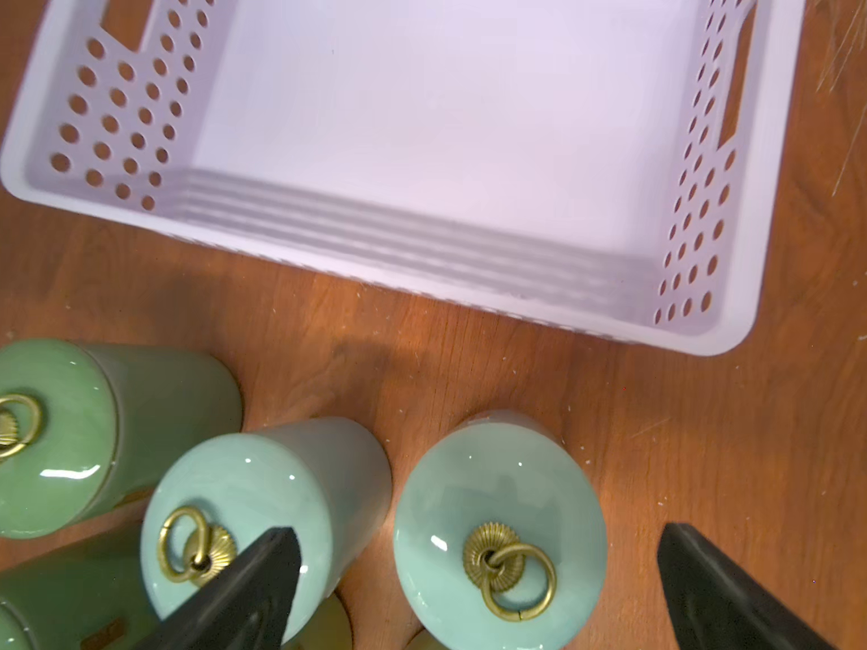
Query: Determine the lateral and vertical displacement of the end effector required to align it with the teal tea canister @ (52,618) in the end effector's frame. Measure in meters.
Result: 0.186 meters left, 0.089 meters down
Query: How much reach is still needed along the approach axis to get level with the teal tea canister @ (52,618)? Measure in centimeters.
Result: 3.1 centimeters
